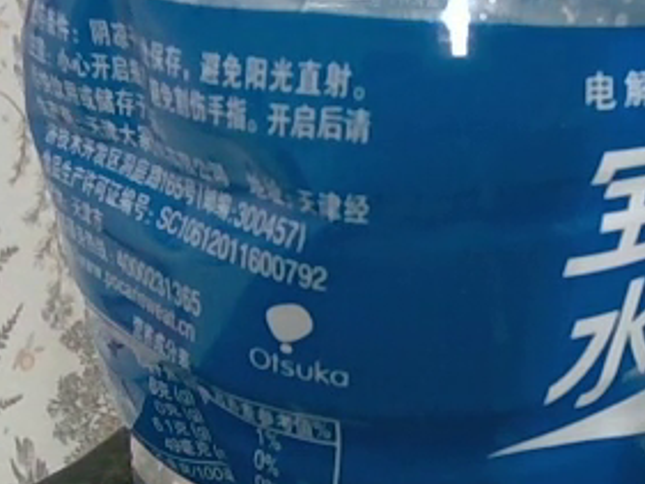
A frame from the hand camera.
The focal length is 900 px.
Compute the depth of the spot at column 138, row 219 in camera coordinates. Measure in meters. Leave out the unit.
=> 0.07
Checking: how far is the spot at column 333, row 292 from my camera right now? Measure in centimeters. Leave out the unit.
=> 6
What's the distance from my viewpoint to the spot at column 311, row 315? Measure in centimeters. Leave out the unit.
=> 6
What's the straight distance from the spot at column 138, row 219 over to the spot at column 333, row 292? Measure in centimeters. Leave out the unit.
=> 2
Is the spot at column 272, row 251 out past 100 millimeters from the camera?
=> No.
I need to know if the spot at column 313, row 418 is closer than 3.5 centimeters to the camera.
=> No.
